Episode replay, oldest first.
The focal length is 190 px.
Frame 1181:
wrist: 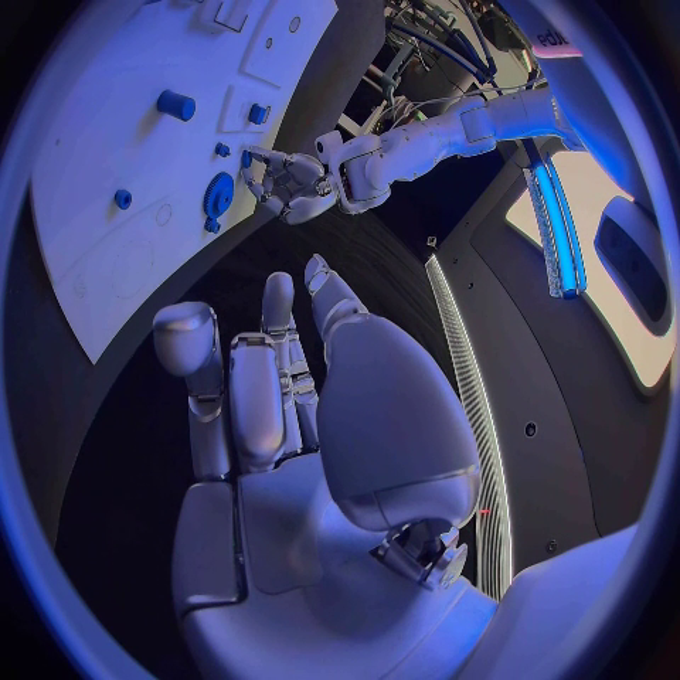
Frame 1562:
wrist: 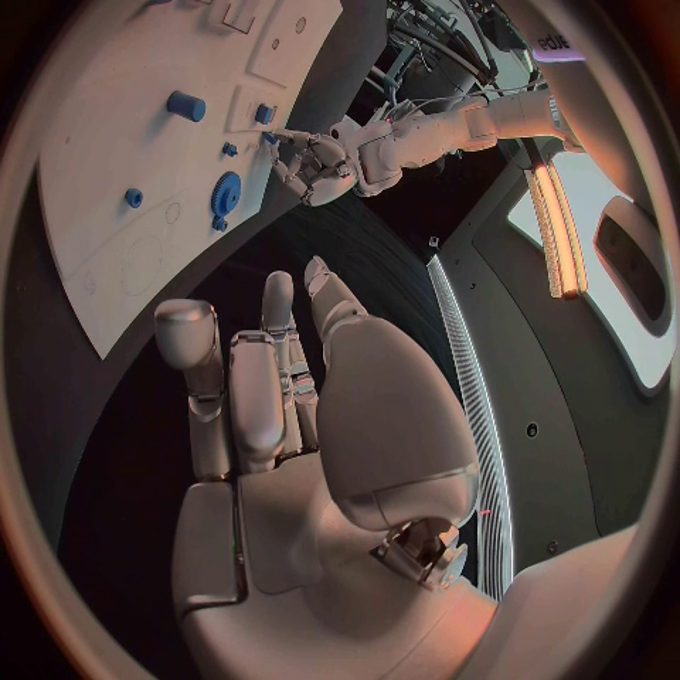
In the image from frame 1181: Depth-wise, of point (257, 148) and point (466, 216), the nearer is point (257, 148).
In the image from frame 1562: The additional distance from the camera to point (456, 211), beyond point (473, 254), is 0.33 m.
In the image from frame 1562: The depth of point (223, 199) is 0.23 m.
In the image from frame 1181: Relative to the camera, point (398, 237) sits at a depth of 2.53 m.
